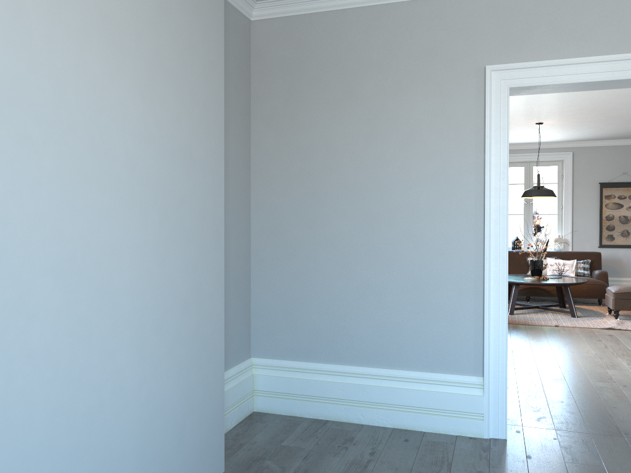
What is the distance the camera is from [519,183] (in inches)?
394

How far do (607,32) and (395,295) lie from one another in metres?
1.92

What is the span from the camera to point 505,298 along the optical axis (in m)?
3.22

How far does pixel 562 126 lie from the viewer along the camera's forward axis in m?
8.15

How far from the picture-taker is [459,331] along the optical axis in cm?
331

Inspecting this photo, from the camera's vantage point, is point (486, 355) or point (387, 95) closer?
point (486, 355)

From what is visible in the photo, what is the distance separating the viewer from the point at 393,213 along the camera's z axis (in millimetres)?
3428

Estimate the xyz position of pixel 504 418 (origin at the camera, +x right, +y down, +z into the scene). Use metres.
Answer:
(1.11, 1.10, 3.22)

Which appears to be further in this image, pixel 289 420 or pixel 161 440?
pixel 289 420

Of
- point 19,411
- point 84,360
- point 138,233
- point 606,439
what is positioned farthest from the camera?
point 606,439

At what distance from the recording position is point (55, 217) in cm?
171

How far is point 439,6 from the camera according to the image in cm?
332

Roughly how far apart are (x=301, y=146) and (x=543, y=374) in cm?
287

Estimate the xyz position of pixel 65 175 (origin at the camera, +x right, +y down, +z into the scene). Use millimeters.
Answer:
(-803, -183, 1751)

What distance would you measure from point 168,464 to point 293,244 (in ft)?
5.49

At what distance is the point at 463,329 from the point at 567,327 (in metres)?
4.15

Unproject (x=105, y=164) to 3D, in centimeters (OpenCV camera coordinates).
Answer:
(-74, -24, 193)

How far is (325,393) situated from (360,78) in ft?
6.68

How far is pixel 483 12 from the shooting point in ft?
10.6

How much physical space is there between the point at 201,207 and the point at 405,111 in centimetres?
151

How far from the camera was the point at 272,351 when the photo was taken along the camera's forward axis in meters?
3.70

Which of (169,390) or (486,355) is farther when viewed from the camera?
(486,355)

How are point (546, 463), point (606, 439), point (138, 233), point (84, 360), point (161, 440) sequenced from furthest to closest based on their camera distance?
point (606, 439), point (546, 463), point (161, 440), point (138, 233), point (84, 360)
